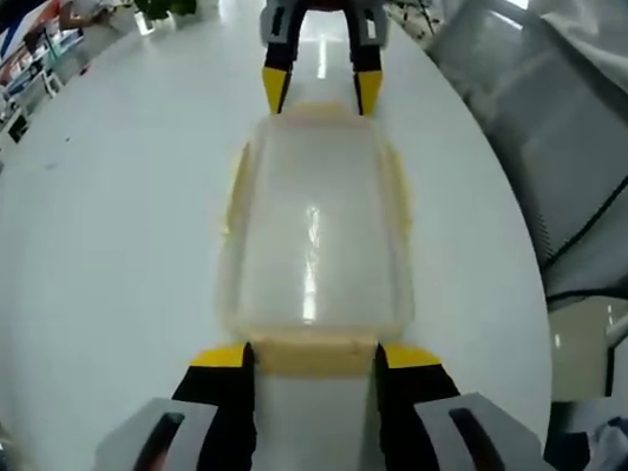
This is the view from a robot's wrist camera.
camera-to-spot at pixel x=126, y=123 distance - 0.22m.
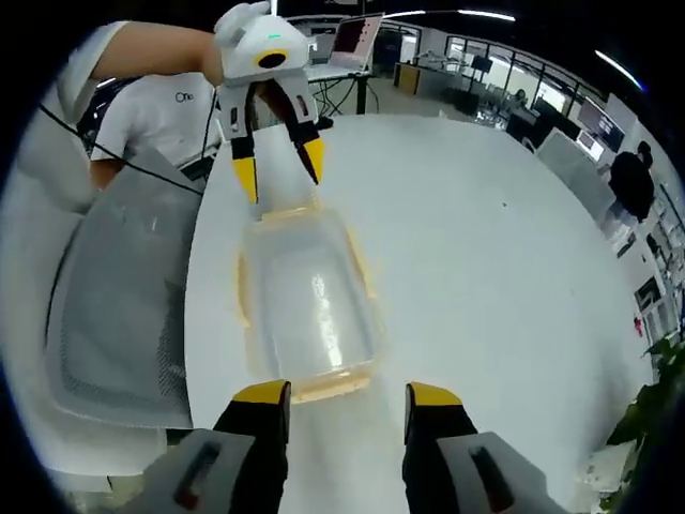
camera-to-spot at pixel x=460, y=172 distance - 0.41m.
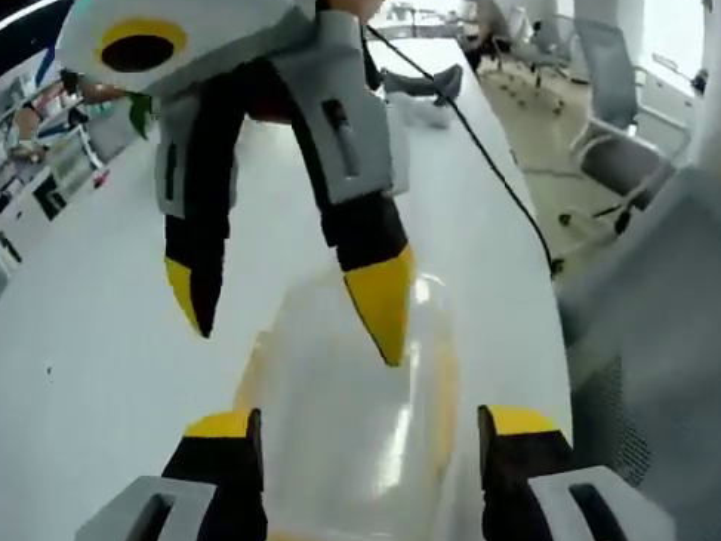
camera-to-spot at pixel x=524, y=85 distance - 2.82m.
